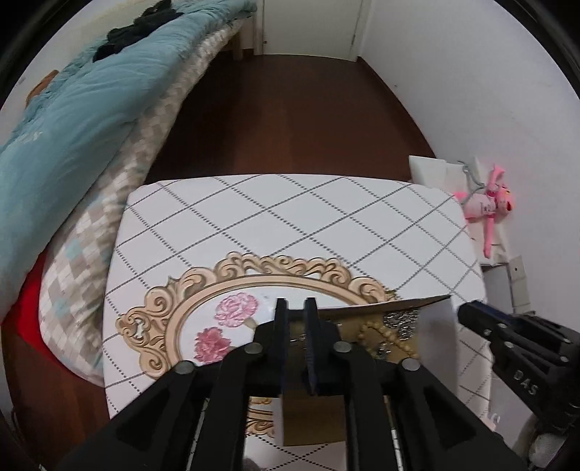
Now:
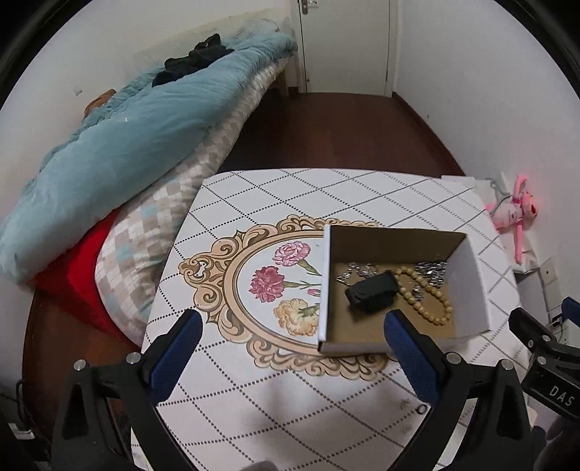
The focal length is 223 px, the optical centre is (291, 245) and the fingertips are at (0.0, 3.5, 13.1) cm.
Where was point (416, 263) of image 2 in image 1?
[385, 313]
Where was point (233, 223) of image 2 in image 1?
[165, 265]
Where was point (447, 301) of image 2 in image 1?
[415, 354]
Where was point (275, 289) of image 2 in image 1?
[222, 356]
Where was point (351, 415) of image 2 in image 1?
[316, 464]
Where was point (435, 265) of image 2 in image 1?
[406, 314]
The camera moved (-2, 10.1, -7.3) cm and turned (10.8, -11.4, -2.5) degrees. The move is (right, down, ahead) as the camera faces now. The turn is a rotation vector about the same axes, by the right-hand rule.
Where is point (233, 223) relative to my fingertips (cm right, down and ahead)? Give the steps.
In image 1: (165, 265)
Lens distortion: noticeable, but triangulation still works here
With the camera's turn undone = (165, 265) rotated by (-10.8, 11.4, 2.5) degrees = (214, 301)
Disparity in y = 301 - 223 = 78 px
Pixels from centre = 301 - 245 = 56 px
Depth = (focal length * move down - pixels from centre * move ahead) / disparity = (223 * 10.1 - 56 * (-7.3)) / 78 = (2252.3 - (-408.8)) / 78 = 2661.1 / 78 = 34.1 cm
Right of the camera ~ -9.1 cm
Down from the camera ~ -3.5 cm
Offset = (right, down, depth) - fingertips = (-9.1, -3.5, 34.1) - (0.0, 3.5, 13.1) = (-9.1, -7.0, 21.0) cm
Would the fingertips close on that exact spot? no
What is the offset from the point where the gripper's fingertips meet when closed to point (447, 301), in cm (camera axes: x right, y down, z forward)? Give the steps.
In image 1: (415, 354)
Lens distortion: too large to triangulate
Estimated depth ~ 22.5 cm
Right of the camera ~ 19.7 cm
Down from the camera ~ 7.1 cm
Offset = (right, down, depth) - fingertips = (19.7, 7.1, 22.5) - (0.0, 3.5, 13.1) = (19.7, 3.6, 9.4) cm
Would the fingertips close on that exact spot? no
